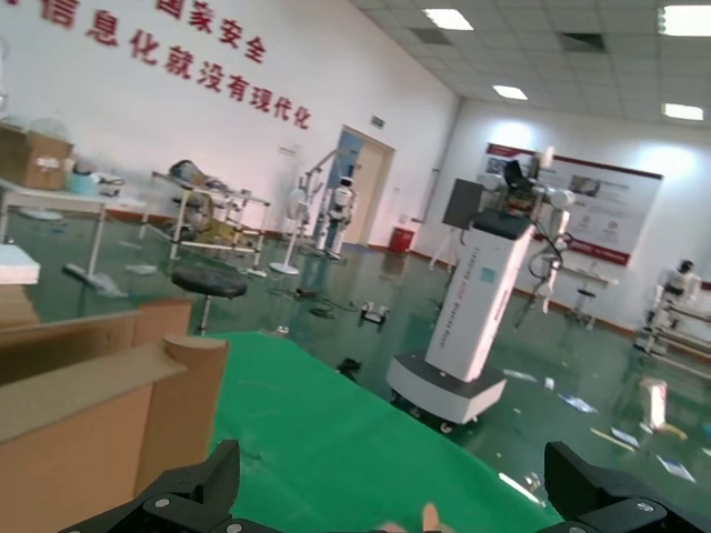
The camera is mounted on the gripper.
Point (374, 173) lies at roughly 6.8 m from the camera.
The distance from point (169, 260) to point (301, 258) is 1.9 m.
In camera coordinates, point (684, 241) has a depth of 5.9 m.
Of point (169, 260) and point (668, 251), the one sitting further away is point (668, 251).
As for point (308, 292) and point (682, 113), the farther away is point (682, 113).
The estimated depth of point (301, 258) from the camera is 5.6 m.
